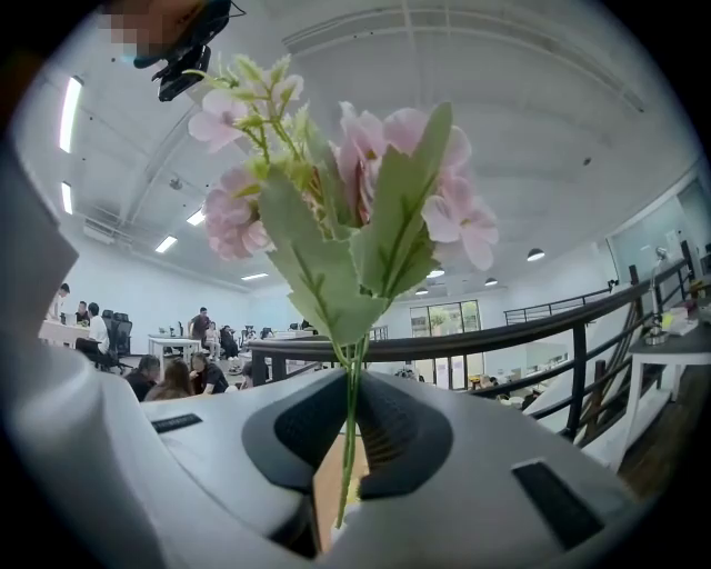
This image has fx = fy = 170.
(1) What is the direct line distance between pixel column 240, row 146 and pixel column 480, row 336? In centimetres, please.
Solution: 332
(2) distance camera pixel column 221, row 149
In centimetres, please.
Solution: 171
(3) Check whether the distance from the camera to pixel column 266, row 379 is below 170 cm.
Solution: Yes.
(4) So how far away from us is pixel column 240, row 146 in this picture? In centimetres, please.
Solution: 177
(5) Estimate the extra distance from the camera to pixel column 278, row 342 compared with pixel column 500, row 331. In centimetres, please.
Solution: 24
